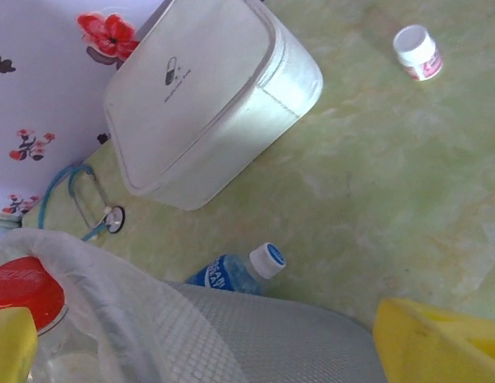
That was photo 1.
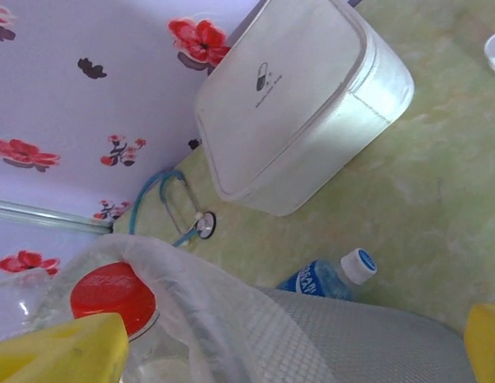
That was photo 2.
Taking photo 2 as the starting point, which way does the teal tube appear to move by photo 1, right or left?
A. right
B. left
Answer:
B.
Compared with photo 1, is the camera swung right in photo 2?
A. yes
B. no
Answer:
B.
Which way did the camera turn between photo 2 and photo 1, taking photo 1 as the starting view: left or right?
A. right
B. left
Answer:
B.
